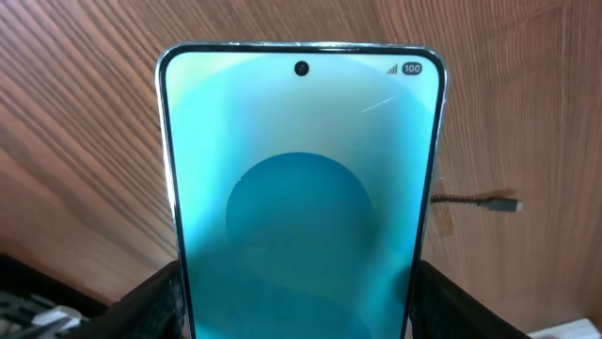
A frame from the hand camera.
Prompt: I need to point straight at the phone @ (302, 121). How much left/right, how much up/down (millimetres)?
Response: 1 to the right, 50 up

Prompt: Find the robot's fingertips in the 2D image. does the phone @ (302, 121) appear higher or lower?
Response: higher

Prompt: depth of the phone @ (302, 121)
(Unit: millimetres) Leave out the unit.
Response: 76

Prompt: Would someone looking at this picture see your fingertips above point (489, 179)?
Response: no

